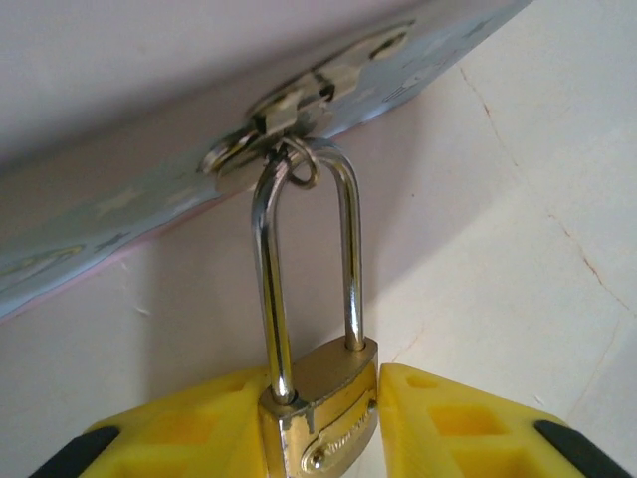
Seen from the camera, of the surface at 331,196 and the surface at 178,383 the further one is the surface at 331,196.
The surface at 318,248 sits 11 cm from the camera.
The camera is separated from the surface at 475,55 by 15 cm.
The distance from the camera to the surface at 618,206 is 17 cm.
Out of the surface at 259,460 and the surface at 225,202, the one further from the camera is the surface at 225,202.
